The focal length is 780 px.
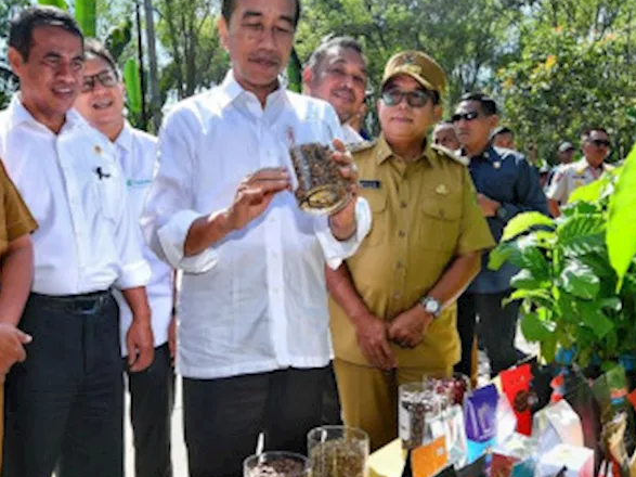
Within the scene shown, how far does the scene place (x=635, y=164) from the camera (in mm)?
559

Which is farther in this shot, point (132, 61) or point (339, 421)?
point (132, 61)

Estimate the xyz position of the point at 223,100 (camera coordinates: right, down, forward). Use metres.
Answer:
(-0.29, -0.42, 2.36)

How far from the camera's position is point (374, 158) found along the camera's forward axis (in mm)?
3150

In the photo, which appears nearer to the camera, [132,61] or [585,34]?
[132,61]

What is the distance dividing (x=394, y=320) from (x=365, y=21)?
2410cm

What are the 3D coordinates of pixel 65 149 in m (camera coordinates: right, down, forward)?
(-0.85, -0.30, 2.56)

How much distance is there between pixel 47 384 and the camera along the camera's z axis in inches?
90.2

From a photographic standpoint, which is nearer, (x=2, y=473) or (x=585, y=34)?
(x=2, y=473)

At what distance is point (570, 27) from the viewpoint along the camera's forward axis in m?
21.1

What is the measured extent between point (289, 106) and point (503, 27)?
25.1 metres

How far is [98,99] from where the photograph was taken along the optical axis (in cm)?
363

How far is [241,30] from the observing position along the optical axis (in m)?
2.29

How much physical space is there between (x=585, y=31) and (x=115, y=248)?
2083 cm

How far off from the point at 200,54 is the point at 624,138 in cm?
1028

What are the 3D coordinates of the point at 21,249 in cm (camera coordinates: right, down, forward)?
(-87, 3, 222)

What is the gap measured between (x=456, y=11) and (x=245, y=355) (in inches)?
986

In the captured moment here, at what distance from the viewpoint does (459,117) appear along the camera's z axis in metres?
4.98

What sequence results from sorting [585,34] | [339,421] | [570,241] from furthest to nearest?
[585,34] → [339,421] → [570,241]

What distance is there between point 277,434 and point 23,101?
140 centimetres

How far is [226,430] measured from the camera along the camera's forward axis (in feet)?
7.43

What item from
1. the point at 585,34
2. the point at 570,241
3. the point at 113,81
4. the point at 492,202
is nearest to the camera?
the point at 570,241

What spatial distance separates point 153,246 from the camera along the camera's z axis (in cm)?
226
